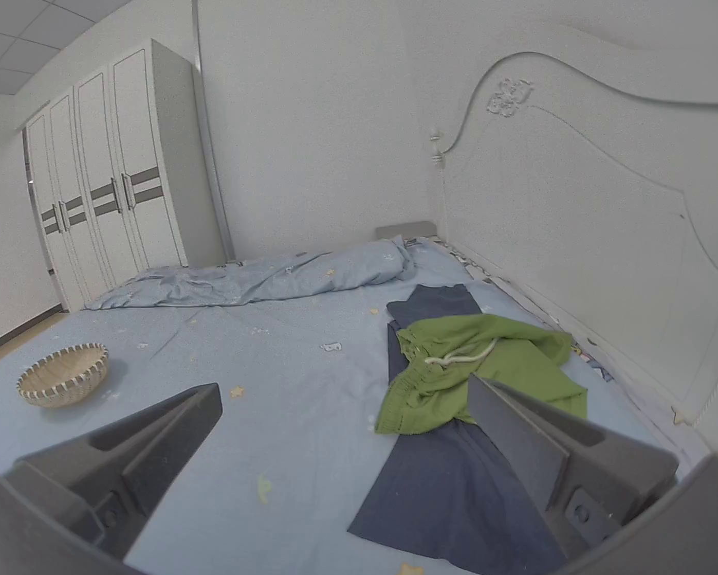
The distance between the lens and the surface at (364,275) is 94.8 centimeters.
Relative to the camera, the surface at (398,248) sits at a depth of 111.9 centimeters.
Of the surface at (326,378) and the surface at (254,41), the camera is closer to the surface at (326,378).
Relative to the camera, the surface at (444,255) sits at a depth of 112.8 centimeters.
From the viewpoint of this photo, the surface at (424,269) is 101.4 centimeters away.
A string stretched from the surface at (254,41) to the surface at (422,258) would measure 193.2 centimeters.
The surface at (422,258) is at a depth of 113.3 centimeters.
